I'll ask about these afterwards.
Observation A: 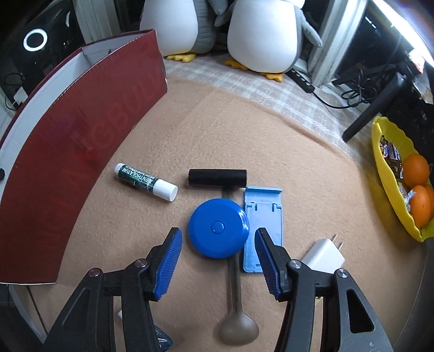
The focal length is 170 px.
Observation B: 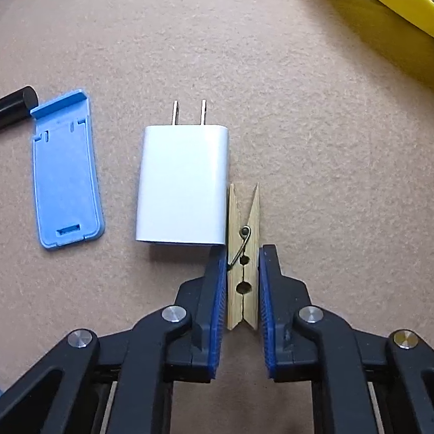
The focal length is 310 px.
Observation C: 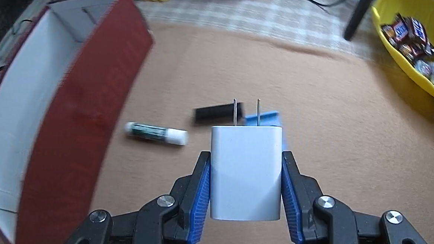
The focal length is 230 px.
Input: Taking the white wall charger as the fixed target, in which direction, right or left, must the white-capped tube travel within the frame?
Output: right
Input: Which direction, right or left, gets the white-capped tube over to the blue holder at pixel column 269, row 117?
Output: right
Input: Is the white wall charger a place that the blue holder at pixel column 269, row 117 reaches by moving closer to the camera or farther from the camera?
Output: closer
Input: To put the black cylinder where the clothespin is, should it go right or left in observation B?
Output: right
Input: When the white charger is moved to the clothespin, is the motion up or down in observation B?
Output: down
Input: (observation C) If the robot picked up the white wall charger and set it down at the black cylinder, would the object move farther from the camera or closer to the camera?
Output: farther
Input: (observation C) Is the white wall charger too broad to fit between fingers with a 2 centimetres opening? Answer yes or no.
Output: Yes
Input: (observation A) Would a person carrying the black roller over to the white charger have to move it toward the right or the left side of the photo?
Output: right
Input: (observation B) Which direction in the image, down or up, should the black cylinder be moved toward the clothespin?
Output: down
